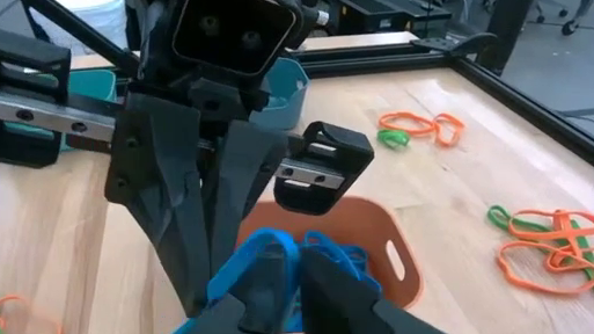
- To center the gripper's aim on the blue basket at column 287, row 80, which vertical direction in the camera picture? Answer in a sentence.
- In my own camera frame, to point at the blue basket at column 287, row 80 I have to go up.
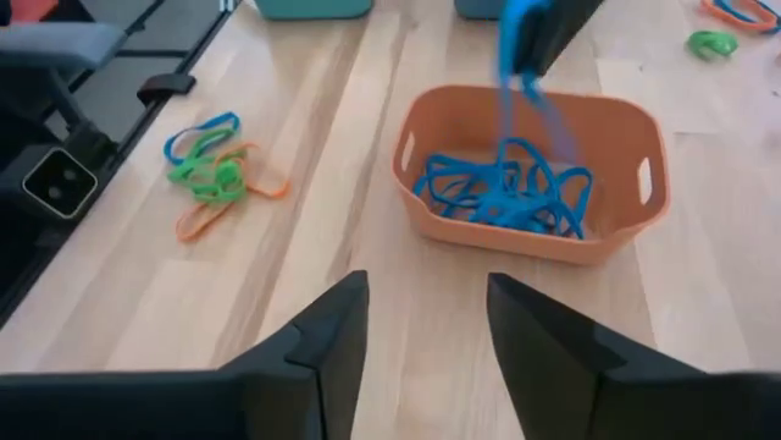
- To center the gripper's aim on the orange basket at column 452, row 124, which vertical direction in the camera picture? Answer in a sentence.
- In my own camera frame, to point at the orange basket I have to go up.
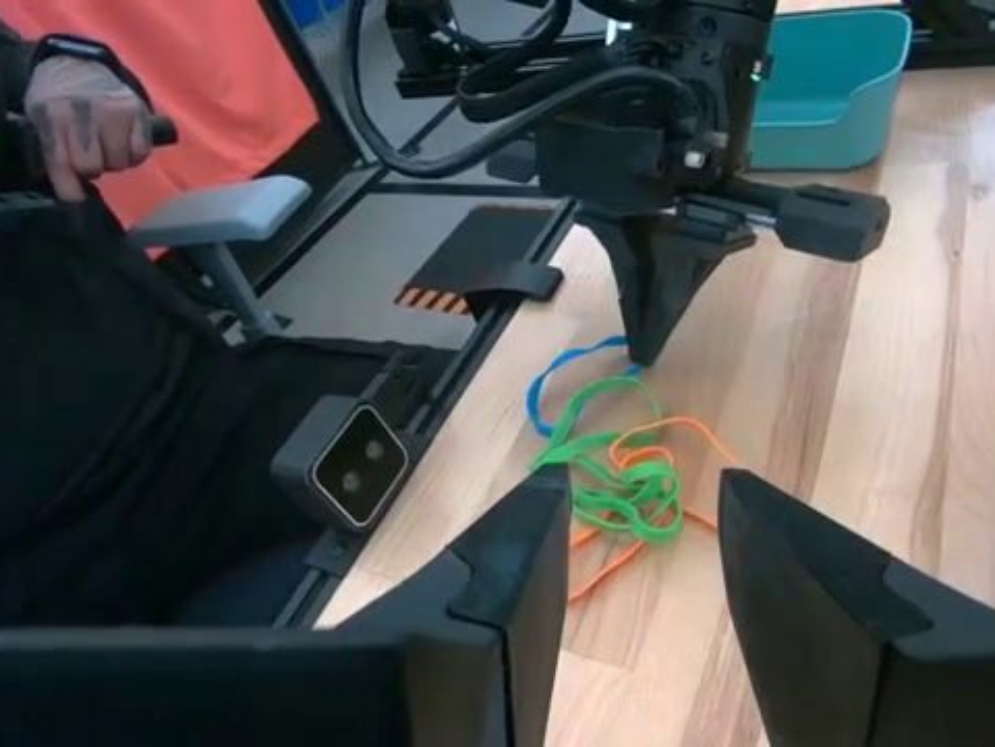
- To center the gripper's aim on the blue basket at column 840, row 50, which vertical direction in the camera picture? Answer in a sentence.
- In my own camera frame, to point at the blue basket at column 840, row 50 I have to go up.
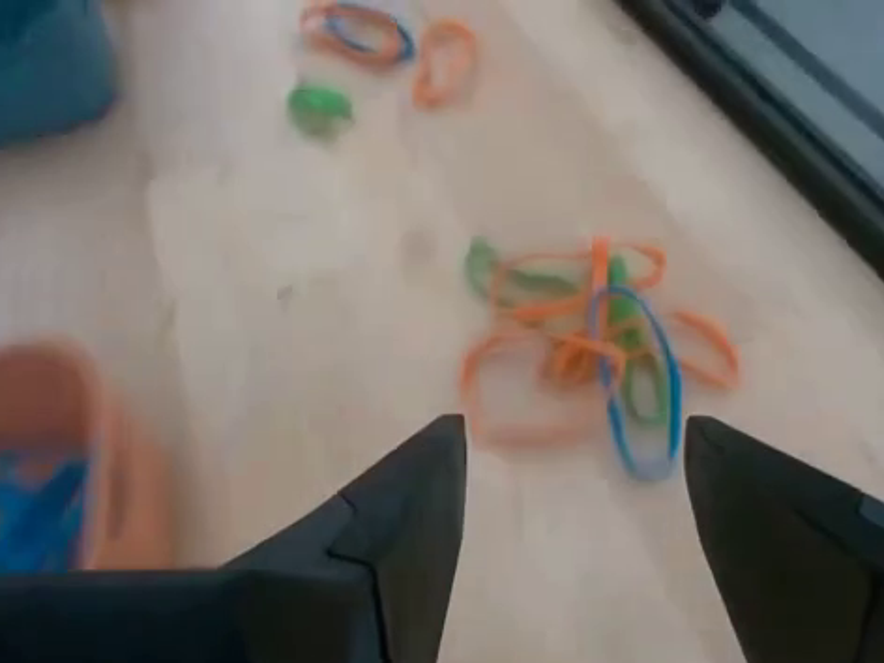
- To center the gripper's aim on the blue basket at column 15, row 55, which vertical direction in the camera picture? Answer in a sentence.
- In my own camera frame, to point at the blue basket I have to go up.
